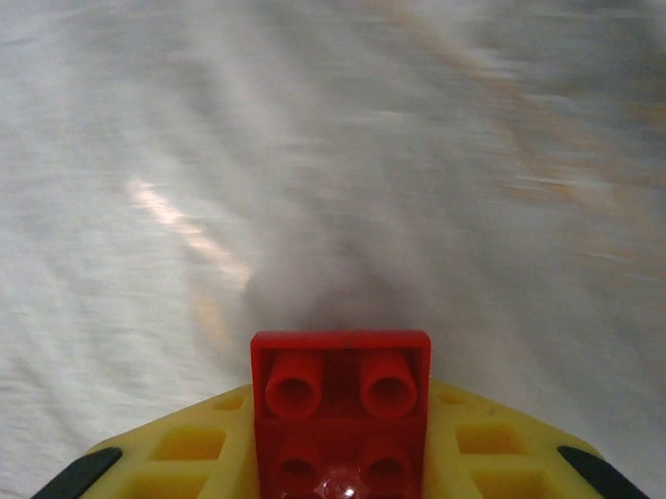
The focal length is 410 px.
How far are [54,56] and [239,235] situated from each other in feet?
0.177

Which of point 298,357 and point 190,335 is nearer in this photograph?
point 298,357

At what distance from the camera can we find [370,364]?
0.230ft

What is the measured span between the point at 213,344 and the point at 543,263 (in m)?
0.078

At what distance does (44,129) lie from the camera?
3.53 inches

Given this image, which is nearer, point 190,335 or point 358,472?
point 358,472

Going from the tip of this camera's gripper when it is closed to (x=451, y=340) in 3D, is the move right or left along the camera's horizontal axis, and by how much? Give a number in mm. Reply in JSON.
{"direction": "right", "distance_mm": 25}

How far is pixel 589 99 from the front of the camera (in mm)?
75

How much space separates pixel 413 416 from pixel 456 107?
0.058m

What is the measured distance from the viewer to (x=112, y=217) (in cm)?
9.4

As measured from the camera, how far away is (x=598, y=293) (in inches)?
3.34

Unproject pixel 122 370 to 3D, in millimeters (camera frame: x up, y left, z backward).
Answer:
(-32, 55, -105)

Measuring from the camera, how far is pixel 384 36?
77 millimetres

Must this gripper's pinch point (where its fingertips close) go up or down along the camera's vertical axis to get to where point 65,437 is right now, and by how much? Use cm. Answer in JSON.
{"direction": "down", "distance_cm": 1.8}

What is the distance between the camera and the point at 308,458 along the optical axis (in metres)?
0.070

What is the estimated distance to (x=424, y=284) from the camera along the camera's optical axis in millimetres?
89

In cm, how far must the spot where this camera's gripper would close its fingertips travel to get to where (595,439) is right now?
6.1

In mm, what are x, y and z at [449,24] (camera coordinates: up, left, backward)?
(42, -21, -75)

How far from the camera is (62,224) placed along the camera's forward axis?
0.314ft

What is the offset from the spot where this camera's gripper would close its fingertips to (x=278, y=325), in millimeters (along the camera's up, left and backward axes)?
(17, 14, -3)

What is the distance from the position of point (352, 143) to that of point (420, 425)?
0.055 m

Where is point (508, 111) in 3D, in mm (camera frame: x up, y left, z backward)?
(27, -33, -77)

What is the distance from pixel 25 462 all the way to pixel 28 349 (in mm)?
39

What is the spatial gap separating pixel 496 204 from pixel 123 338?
0.094 meters
